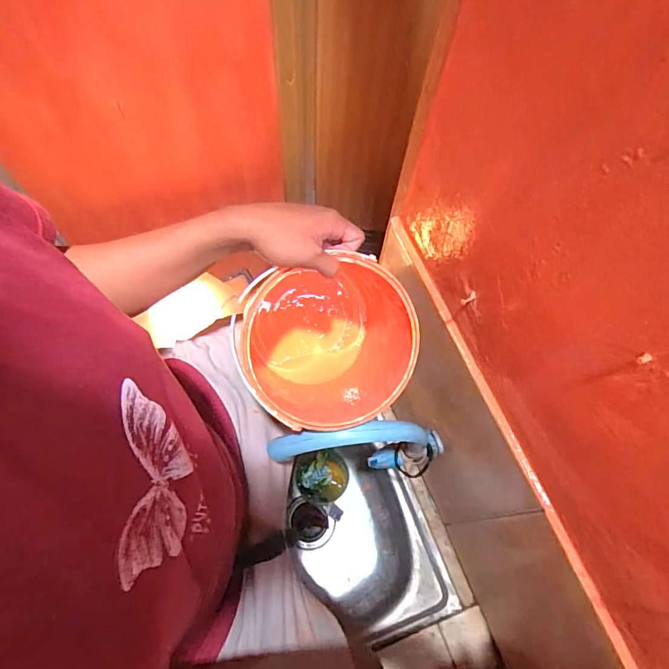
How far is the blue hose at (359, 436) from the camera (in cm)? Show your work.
Opposite edges: (267, 448), (429, 430)
True size: about 18.7 cm
Size in pixels = sqrt((429 - 267)^2 + (448 - 430)^2) = 163 px
Focal length: about 450 px
Depth = focal length * true size / size in pixels = 450 * 18.7 / 163 = 51.6 cm
